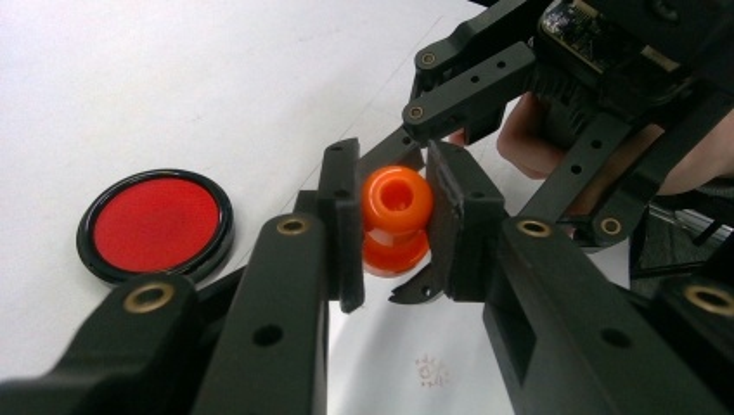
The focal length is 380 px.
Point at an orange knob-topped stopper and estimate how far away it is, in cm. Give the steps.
Pixel: (395, 191)
Endpoints: (397, 166), (397, 274)
Apparent size = 274 - 166 = 108 px
Physical size ≈ 3.2 cm
Distance = focal length × physical size / apparent size = 380 × 3.2 / 108 = 11.3 cm
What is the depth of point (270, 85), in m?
0.278
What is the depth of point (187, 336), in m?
0.059
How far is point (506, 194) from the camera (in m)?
0.252
